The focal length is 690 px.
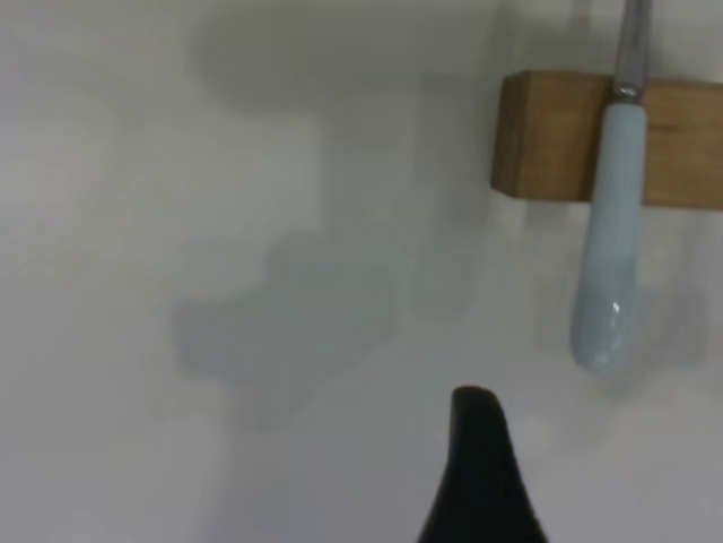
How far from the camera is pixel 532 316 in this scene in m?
0.212

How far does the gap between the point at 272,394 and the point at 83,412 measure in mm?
58

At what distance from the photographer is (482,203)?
20.5 cm

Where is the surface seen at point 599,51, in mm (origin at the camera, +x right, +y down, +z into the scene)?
(65, -64, 197)

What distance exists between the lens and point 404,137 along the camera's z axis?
200 mm

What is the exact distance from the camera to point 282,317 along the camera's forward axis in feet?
0.688

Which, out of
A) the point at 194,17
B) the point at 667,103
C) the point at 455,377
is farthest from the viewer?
the point at 455,377

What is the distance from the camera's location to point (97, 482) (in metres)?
0.218

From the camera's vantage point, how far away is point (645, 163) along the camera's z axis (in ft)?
0.567

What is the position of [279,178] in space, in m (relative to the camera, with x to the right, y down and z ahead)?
(-0.026, -0.030, 0.202)

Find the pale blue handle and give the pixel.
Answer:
[608,238]

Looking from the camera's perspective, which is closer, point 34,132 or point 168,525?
point 34,132

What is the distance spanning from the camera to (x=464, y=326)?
212 mm

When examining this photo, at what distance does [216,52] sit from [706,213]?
15.0cm

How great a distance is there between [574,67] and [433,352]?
3.63 inches

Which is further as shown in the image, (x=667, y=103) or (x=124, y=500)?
(x=124, y=500)

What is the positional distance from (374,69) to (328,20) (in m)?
0.018

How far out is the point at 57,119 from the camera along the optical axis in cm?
19.7
